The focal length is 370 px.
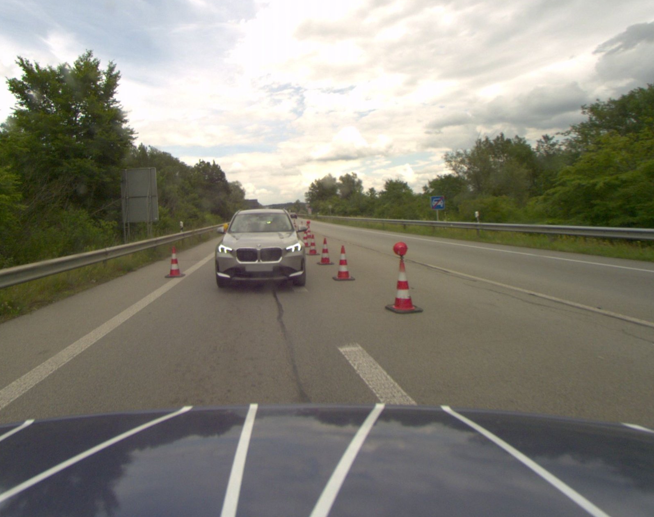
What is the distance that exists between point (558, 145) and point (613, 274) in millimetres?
71468

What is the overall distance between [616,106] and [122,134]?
79845 millimetres

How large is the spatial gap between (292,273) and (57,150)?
1249cm

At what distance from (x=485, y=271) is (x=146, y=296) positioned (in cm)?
833

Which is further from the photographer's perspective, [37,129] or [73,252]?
[37,129]

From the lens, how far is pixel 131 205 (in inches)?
604

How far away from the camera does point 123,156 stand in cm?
1479

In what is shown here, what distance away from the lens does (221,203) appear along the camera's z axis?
4772 cm

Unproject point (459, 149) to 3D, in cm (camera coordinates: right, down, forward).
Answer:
(1555, -1352, 4875)

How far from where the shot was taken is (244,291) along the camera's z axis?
25.8 ft

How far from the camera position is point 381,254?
47.2 feet

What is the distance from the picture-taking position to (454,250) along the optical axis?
15.1m

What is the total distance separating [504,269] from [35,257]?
1309 centimetres

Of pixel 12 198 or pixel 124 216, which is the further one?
pixel 124 216

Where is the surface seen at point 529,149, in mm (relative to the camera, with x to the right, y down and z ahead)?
(32931, -18824, 69369)

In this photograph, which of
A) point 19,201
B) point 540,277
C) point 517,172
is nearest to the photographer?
point 19,201

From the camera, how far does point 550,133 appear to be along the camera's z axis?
70.3 metres

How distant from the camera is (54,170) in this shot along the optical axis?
12803 millimetres

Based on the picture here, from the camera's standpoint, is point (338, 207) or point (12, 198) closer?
point (12, 198)

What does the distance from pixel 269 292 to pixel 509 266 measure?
696cm

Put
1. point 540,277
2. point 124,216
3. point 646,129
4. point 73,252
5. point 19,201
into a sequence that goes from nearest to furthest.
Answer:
point 19,201, point 540,277, point 73,252, point 124,216, point 646,129

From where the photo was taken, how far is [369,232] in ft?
88.0

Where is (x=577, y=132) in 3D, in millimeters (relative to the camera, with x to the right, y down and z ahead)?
(41964, -22233, 72308)
